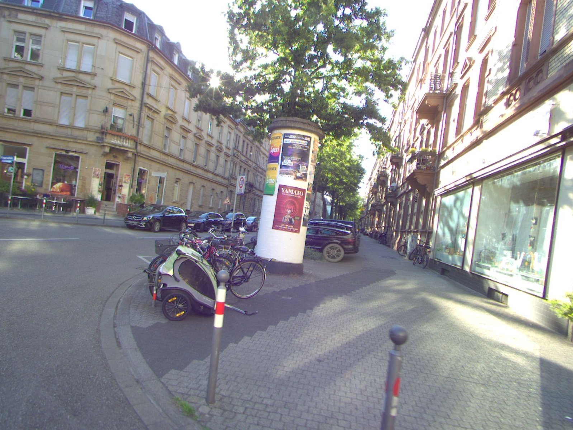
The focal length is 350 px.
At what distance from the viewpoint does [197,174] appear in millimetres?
35856

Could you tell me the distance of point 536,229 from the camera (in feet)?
30.1

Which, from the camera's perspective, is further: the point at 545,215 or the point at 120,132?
the point at 120,132

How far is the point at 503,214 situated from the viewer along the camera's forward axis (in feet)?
34.8

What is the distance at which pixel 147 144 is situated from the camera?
2724cm

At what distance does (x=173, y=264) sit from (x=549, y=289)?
6658 mm

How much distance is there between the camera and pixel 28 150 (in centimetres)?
2332

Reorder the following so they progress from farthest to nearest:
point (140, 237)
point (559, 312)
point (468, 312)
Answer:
1. point (140, 237)
2. point (468, 312)
3. point (559, 312)

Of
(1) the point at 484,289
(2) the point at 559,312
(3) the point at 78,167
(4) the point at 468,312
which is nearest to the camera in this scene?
(2) the point at 559,312

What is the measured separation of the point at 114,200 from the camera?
25.4 metres

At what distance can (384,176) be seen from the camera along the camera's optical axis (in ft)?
151

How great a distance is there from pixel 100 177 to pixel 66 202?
106 inches

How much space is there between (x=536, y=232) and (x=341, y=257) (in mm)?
6548

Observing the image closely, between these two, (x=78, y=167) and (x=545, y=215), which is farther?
(x=78, y=167)

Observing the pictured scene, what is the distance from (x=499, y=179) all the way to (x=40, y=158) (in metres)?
26.3

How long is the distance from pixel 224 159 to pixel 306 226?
34.9 m

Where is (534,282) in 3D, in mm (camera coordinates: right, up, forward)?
(5405, -1426, 7812)

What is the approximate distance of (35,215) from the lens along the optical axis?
18.8m

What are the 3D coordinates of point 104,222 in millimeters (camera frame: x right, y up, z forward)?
(-9967, -392, 19074)

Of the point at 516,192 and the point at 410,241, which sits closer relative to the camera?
the point at 516,192

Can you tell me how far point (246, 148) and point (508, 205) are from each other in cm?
4329

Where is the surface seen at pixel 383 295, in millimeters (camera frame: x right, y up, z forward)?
(2238, -1804, 8225)

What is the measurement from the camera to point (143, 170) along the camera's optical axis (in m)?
27.1
